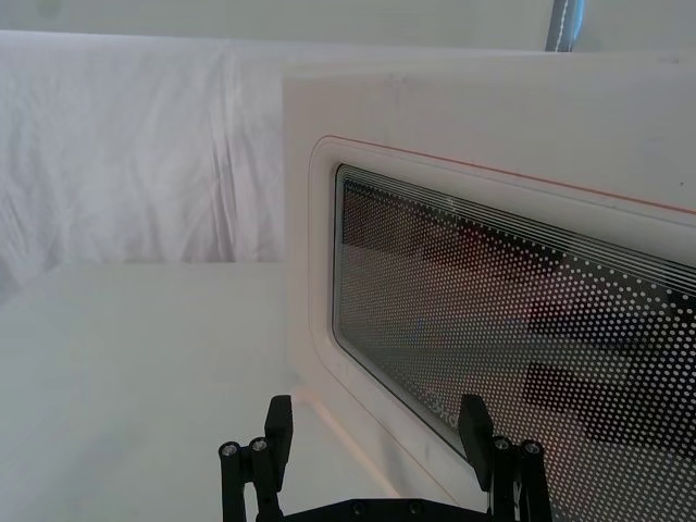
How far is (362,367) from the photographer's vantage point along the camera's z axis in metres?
0.282

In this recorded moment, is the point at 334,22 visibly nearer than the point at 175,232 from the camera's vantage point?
No

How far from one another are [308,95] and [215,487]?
26.3cm

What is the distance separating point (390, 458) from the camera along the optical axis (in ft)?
0.881

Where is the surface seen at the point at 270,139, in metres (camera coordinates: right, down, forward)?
(-0.120, -0.182, 0.640)

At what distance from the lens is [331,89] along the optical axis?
243 millimetres

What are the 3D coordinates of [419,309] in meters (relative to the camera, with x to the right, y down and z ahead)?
(0.036, 0.025, 0.228)

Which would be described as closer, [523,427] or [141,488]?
[523,427]

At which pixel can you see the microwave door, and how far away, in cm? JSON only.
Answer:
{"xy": [477, 315], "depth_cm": 19.7}

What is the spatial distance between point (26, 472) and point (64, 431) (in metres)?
0.038

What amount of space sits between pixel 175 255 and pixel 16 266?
243 millimetres

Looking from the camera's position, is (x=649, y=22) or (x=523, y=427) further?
(x=649, y=22)

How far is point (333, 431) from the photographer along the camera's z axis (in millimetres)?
331

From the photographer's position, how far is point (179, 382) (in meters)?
0.386

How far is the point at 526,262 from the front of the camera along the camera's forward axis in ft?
0.558

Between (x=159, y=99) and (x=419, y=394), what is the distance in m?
0.564

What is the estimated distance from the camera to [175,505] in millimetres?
275

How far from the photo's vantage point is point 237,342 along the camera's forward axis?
446 mm
